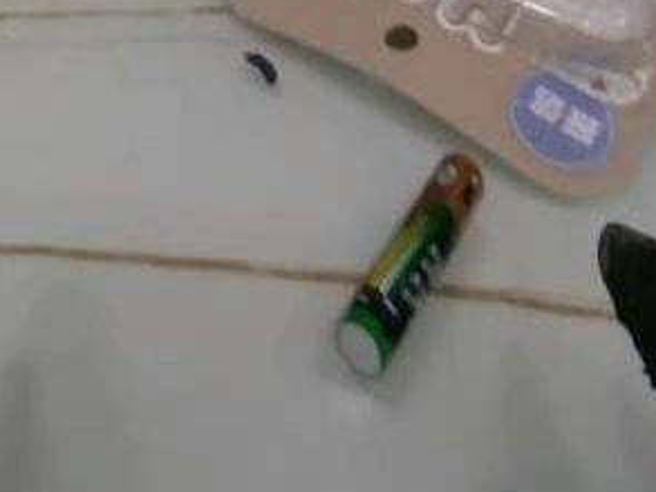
**Depth-wise, the point at 511,412 or the point at 276,211: which comes first?**
the point at 511,412

**Compute the depth of the point at 222,164 in camera coordinates.**
about 147 millimetres

**Is the point at 464,54 more than 410 millimetres from where the picture was taken? Answer yes or no.**
no

**Give me the range from the camera to the point at 612,213.**
about 147 millimetres

